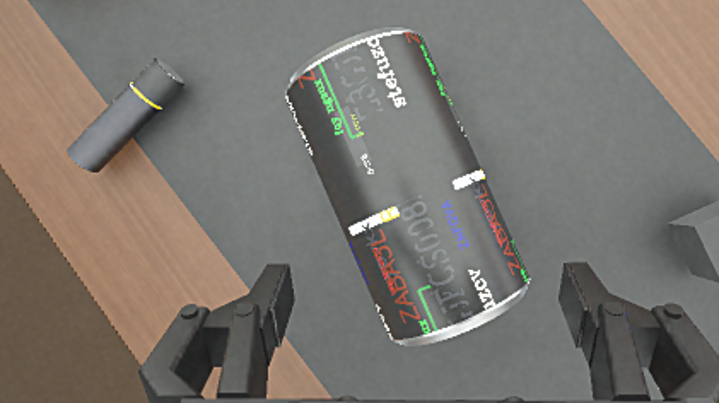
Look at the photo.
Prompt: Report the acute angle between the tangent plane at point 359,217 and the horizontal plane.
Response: about 39 deg

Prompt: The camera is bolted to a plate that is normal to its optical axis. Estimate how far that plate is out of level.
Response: about 9 deg

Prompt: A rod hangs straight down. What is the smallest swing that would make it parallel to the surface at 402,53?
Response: about 50 deg

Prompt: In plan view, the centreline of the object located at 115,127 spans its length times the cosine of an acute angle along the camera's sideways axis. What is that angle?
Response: about 44 deg

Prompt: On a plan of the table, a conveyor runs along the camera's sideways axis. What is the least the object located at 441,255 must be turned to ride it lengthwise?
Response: about 66 deg

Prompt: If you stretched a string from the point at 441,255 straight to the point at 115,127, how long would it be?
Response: about 7 inches

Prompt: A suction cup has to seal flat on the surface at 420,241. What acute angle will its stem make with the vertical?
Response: about 3 deg

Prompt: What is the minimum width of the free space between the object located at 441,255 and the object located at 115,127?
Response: about 3 inches

